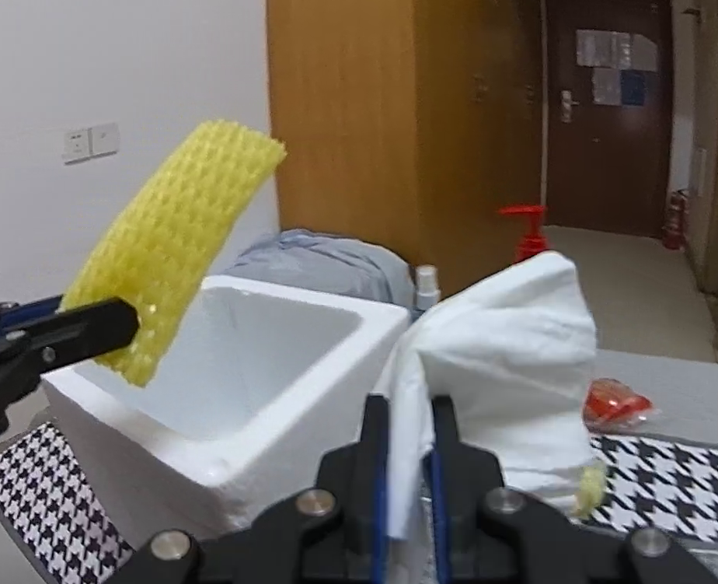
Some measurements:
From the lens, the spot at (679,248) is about 304.1 centimeters away.
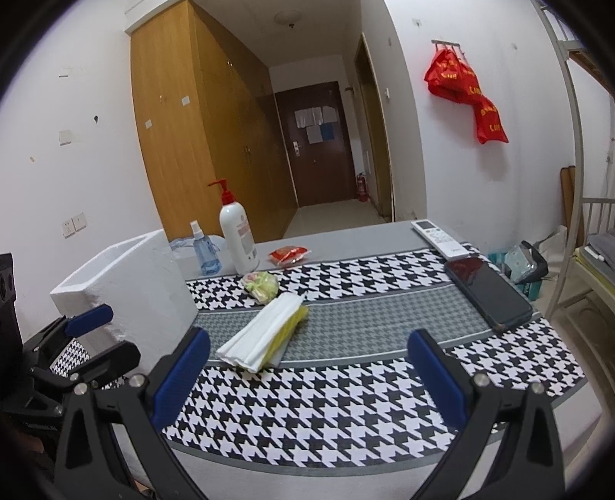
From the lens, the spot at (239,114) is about 189.4 centimeters away.
